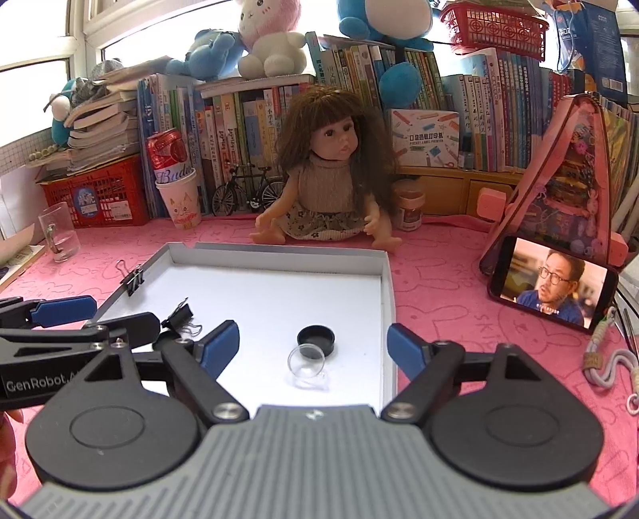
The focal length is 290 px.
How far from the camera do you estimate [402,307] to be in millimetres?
313

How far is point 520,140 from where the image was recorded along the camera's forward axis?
0.439 meters

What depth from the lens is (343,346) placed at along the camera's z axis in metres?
0.268

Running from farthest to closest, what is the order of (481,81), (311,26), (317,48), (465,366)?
(311,26) > (317,48) > (481,81) > (465,366)

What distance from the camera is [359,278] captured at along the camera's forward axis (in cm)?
36.0

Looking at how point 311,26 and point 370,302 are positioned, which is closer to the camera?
point 370,302

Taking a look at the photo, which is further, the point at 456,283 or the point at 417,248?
the point at 417,248

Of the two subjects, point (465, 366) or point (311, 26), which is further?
point (311, 26)

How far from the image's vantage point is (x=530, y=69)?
0.366 meters

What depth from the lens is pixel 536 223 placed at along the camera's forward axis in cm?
28.2

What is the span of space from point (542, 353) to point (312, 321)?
0.815 feet

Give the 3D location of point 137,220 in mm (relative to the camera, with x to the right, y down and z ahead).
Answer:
(-387, -72, 561)

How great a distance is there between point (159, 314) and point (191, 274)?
0.285 ft

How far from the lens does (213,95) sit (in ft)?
1.557

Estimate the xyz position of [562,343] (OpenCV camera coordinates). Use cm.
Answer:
(26.9, 9.7, 22.9)

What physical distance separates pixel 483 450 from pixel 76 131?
78.1 centimetres

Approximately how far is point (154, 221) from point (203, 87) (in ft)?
0.982

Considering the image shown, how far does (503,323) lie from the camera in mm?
273

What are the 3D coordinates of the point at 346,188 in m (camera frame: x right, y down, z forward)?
(0.046, -0.096, 0.427)

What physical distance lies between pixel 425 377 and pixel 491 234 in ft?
1.210

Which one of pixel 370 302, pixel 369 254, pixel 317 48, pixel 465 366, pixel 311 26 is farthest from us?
pixel 311 26

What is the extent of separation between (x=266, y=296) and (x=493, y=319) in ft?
0.849

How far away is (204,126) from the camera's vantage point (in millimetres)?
512
